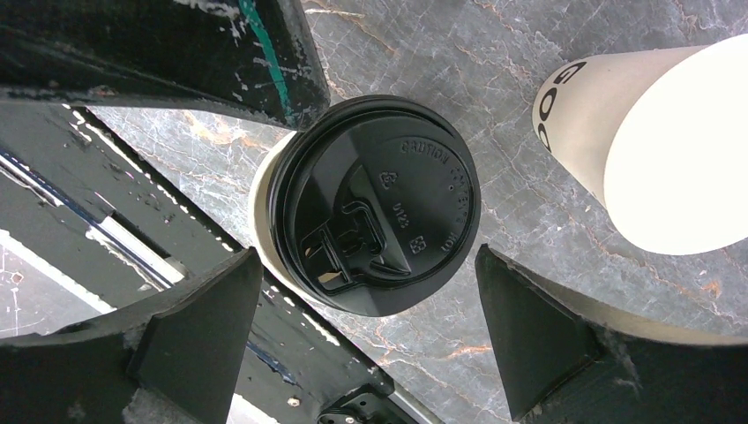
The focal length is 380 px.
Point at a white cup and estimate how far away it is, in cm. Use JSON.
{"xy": [639, 112], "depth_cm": 14.2}
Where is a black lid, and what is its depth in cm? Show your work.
Pixel: (375, 193)
Opposite edges: (290, 272), (460, 138)
Size in the image = sqrt((460 - 290)^2 + (272 - 138)^2) = 216 px
Real size ≈ 8.3 cm
Distance = focal length * real size / size in the image = 380 * 8.3 / 216 = 14.6 cm
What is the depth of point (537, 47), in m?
0.234
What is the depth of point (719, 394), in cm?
5.0
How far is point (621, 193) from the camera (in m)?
0.156
